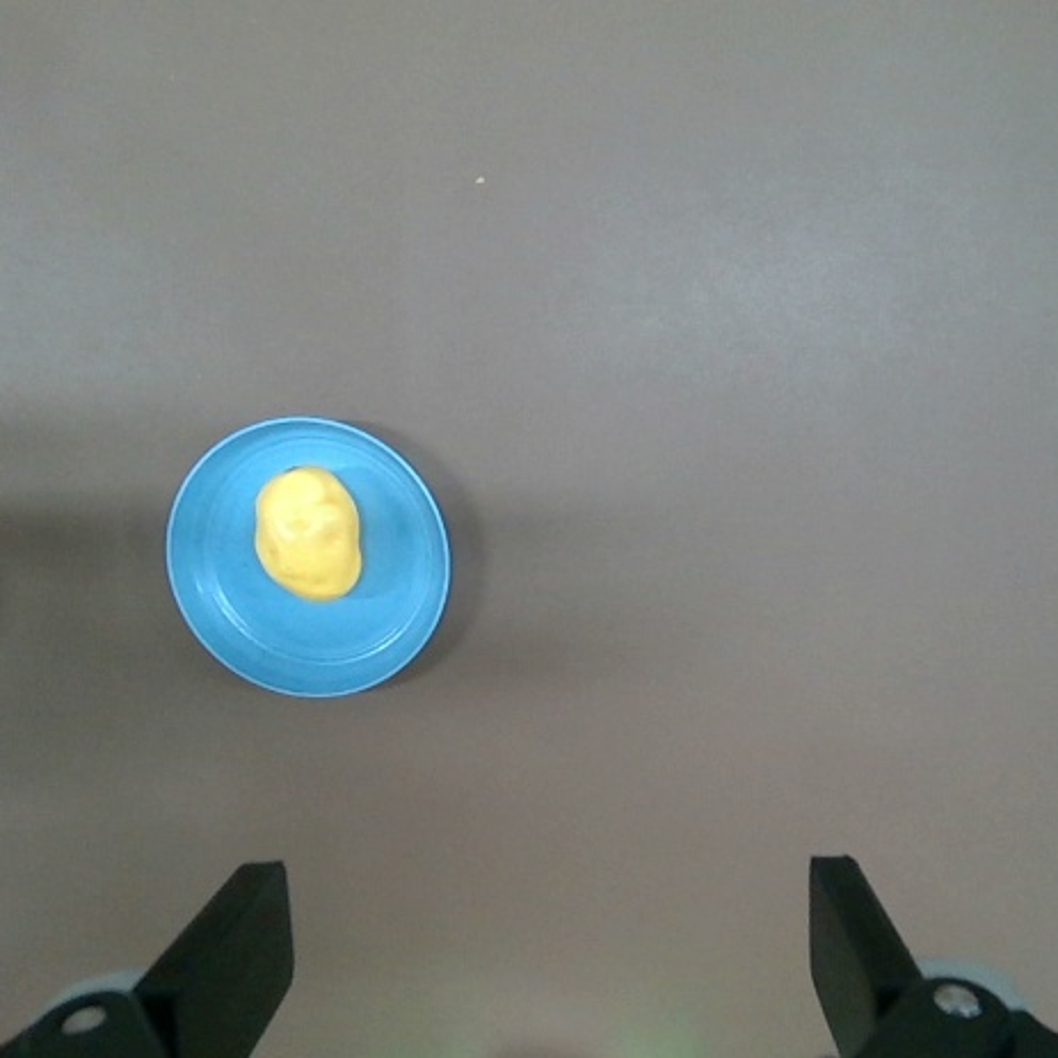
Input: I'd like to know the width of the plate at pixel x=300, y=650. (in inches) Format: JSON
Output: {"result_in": 7.7}
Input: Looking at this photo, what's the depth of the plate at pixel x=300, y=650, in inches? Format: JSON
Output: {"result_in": 24.8}
